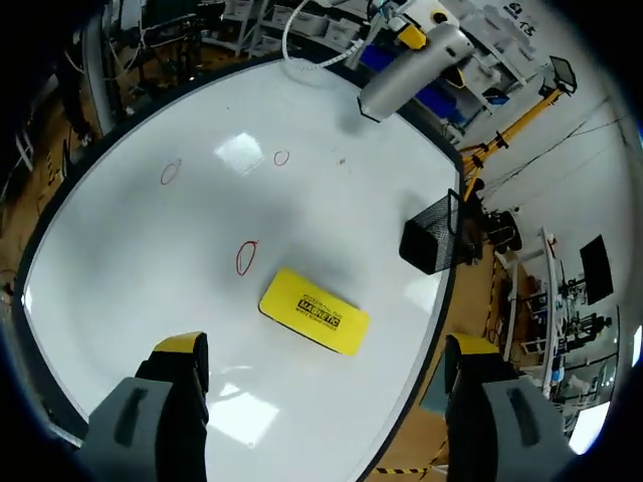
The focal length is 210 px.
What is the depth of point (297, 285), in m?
0.20
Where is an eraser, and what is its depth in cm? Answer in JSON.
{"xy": [313, 310], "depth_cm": 19.6}
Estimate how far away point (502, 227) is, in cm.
117.4
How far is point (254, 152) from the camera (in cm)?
26.6
